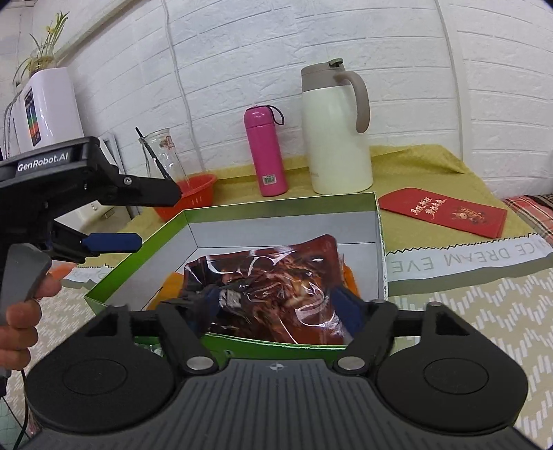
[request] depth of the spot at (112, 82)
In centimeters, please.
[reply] About 58.4 cm.
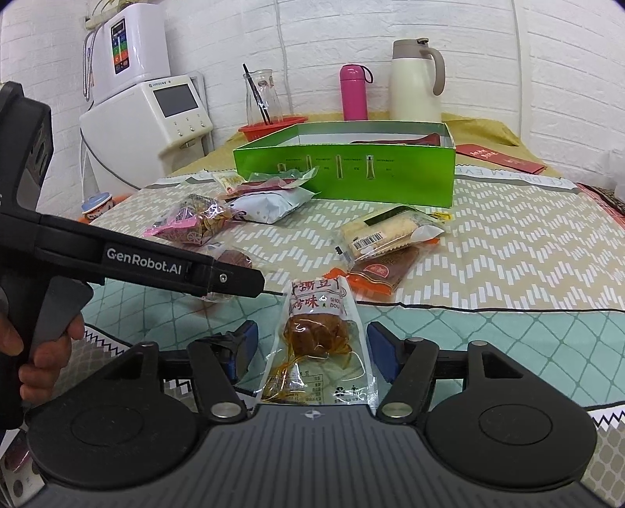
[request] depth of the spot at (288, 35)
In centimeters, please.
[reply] About 65.5 cm.
